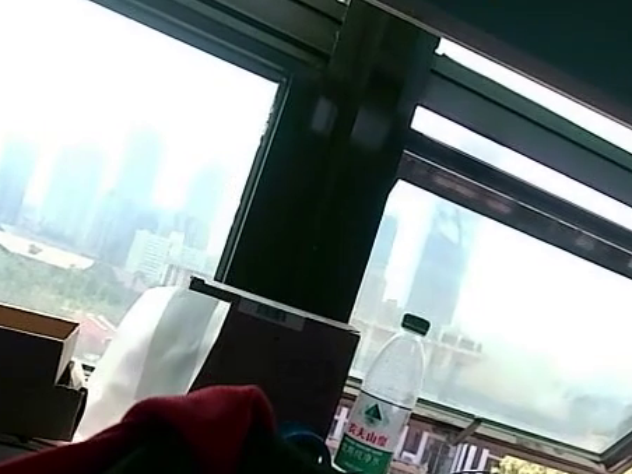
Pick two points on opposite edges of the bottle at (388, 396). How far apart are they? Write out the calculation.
Physical span: about 6.8 cm
Edge pixels: (360, 385), (412, 406)
Apparent span = sqrt((412 - 360)^2 + (406 - 385)^2) = 56 px
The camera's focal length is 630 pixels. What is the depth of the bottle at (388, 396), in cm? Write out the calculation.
Distance from the camera = focal length * physical span / apparent span = 630 * 6.8 / 56 = 76.5 cm
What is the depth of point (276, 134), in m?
0.85
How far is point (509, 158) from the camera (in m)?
1.04
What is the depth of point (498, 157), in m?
1.04
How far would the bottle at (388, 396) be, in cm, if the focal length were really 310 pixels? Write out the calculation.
Distance from the camera = focal length * physical span / apparent span = 310 * 6.8 / 56 = 37.6 cm
